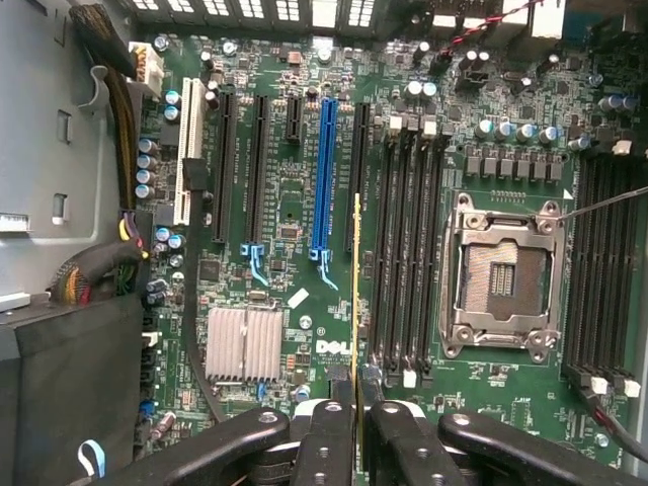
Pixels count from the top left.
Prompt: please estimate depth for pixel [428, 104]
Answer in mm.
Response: I'd estimate 246 mm.

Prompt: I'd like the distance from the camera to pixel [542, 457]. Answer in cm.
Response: Roughly 8.4 cm from the viewpoint.

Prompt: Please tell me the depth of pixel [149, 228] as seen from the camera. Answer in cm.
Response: 23.6 cm or so.

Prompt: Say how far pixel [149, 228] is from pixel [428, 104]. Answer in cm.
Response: Approximately 18.6 cm.

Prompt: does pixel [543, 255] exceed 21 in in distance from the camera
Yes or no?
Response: No.

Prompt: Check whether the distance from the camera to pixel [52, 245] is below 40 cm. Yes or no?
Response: Yes.

